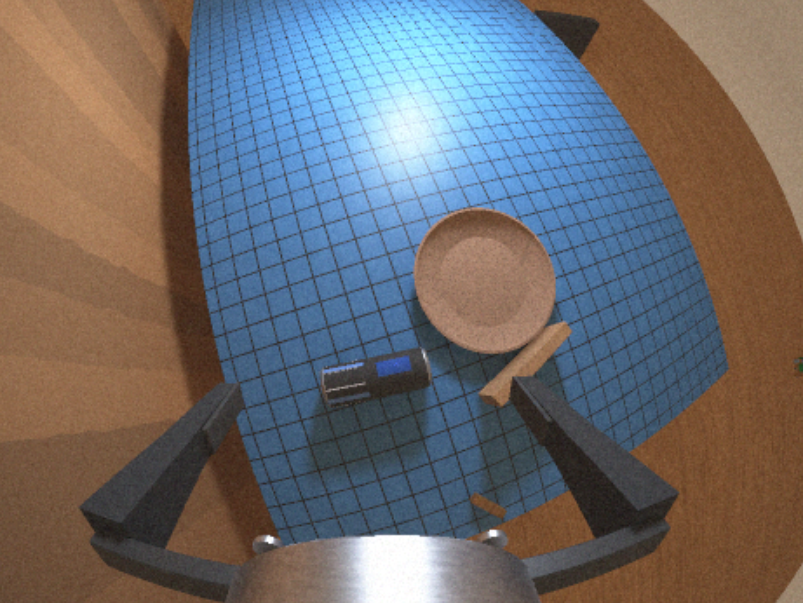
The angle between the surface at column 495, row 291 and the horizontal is 0 deg.
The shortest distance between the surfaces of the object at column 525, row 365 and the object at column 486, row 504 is 5.1 inches.
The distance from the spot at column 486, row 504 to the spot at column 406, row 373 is 8.8 inches.
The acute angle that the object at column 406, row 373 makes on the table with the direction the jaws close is 11 deg.
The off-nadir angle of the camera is 13 deg.
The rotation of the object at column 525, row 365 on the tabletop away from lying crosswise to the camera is 41 deg.
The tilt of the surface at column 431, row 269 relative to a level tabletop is 26 deg.
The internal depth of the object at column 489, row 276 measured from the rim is 0.8 inches.
